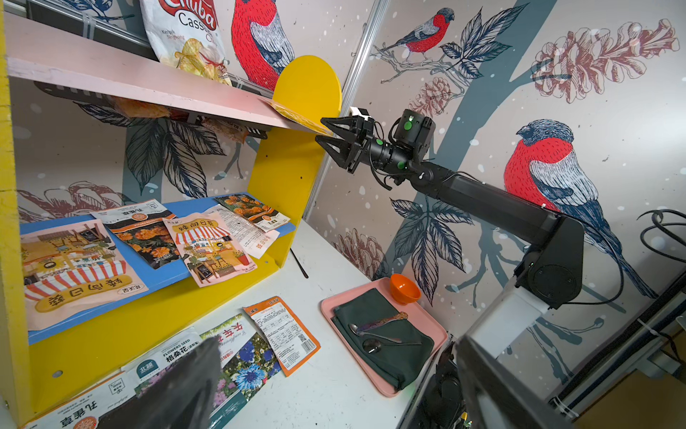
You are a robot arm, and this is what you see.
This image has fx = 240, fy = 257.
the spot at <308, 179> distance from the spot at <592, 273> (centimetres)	75.1
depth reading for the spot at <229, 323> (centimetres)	51.6
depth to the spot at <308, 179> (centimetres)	64.3
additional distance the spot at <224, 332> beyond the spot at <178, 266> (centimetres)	8.5
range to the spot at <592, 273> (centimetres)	60.2
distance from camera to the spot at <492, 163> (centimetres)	71.0
